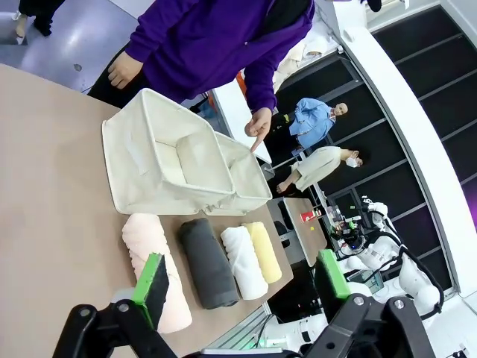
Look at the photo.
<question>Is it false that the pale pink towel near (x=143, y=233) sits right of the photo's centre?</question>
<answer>yes</answer>
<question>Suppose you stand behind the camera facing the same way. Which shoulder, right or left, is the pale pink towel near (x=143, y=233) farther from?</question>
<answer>right</answer>
